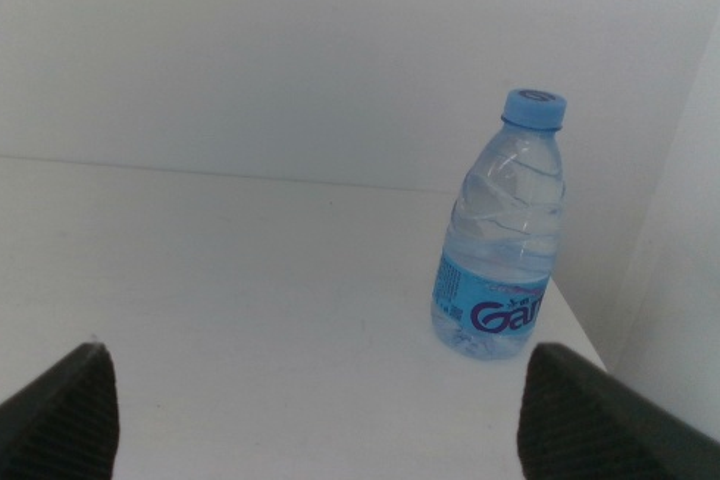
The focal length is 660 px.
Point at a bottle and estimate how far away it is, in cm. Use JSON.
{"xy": [501, 235], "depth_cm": 37.3}
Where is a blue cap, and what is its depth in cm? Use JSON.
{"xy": [535, 107], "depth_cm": 34.2}
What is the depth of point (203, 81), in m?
0.60
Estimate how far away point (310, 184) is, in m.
0.64
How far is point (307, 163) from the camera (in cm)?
63.1
